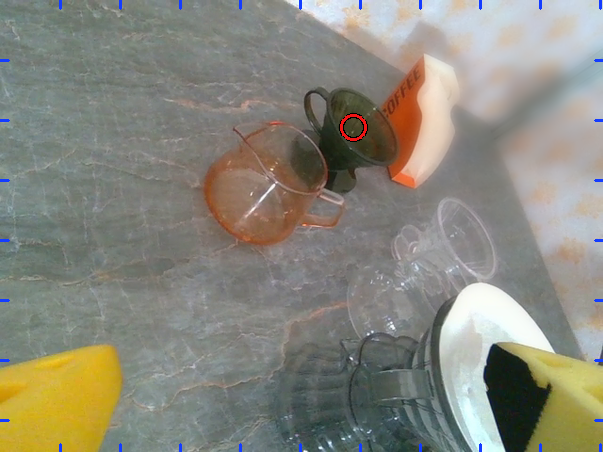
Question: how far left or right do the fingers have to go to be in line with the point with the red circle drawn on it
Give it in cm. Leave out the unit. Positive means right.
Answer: 6.3

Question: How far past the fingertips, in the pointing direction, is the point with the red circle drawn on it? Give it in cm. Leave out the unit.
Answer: 39.5

